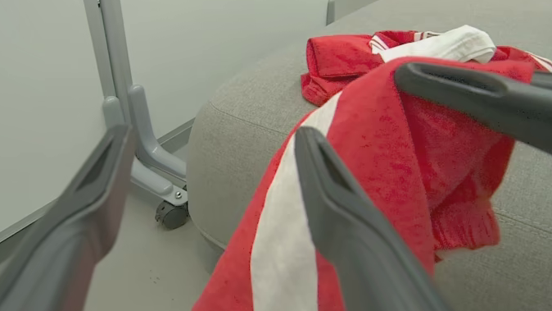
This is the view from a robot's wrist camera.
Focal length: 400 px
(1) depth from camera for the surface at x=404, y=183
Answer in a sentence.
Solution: From the lens, the surface at x=404, y=183 is about 133 mm away.
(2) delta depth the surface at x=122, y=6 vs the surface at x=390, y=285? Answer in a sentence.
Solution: The depth gap between the surface at x=390, y=285 and the farther surface at x=122, y=6 is 657 mm.
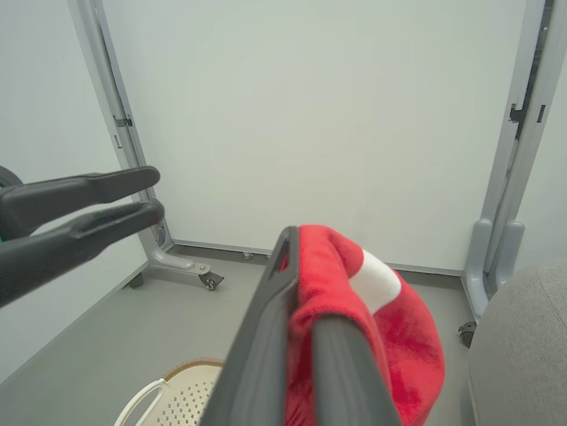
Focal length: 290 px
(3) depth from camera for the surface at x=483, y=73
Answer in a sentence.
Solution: From the lens, the surface at x=483, y=73 is about 557 mm away.
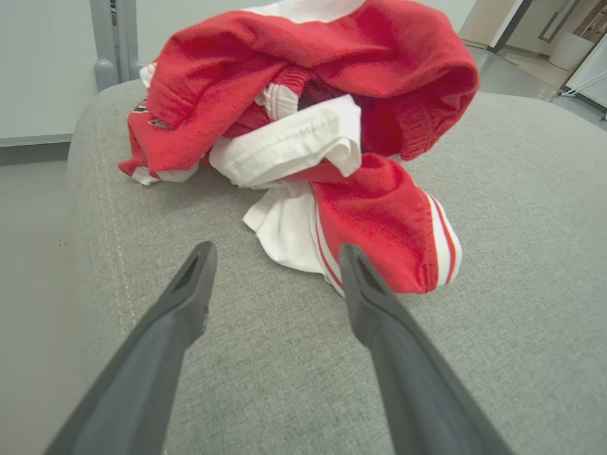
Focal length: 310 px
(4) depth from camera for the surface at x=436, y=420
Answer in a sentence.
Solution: From the lens, the surface at x=436, y=420 is about 57 mm away.
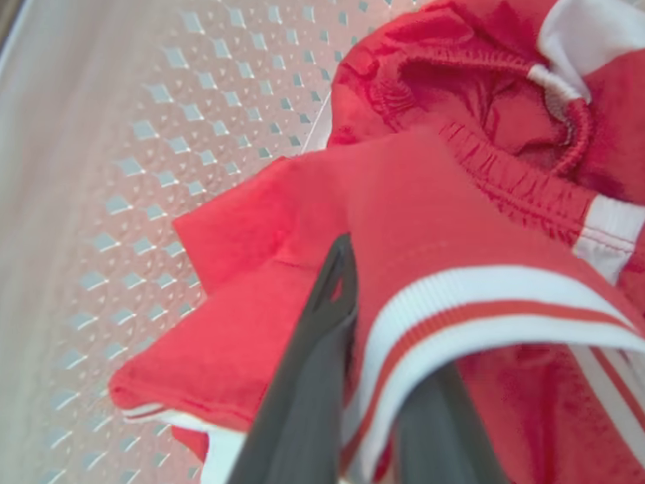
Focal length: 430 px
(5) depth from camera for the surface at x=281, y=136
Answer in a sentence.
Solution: From the lens, the surface at x=281, y=136 is about 192 mm away.
